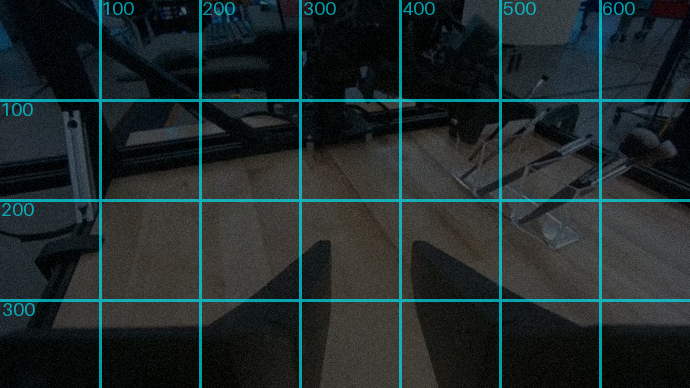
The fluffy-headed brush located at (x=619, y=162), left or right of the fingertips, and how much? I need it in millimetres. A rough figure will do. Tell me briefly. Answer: Approximately 266 millimeters to the right.
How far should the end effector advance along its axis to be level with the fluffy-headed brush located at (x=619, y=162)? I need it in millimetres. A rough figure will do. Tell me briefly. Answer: 242 millimeters or so.
